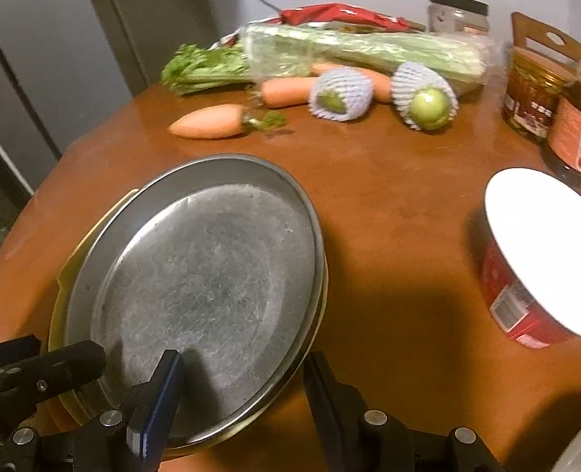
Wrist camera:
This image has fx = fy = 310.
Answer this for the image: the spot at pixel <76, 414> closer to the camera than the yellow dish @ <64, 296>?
yes

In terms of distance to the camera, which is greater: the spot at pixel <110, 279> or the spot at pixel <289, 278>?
the spot at pixel <110, 279>

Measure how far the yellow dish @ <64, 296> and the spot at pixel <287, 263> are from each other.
0.126m

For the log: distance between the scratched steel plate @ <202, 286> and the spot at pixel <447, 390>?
0.129m

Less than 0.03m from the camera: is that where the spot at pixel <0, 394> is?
no

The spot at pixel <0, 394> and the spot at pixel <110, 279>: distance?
0.102m

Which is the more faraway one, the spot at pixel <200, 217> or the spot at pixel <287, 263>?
the spot at pixel <200, 217>

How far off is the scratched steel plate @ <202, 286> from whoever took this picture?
0.134m

